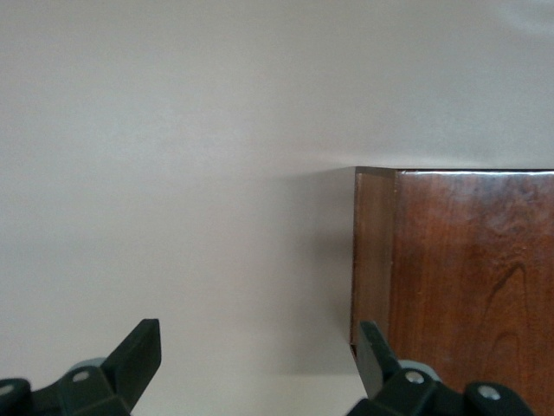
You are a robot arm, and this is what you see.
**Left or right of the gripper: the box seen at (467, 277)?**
right

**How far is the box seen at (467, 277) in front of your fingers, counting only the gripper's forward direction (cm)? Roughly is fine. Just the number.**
24

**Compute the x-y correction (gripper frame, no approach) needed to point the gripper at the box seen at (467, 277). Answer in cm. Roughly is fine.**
24 to the right and 4 down

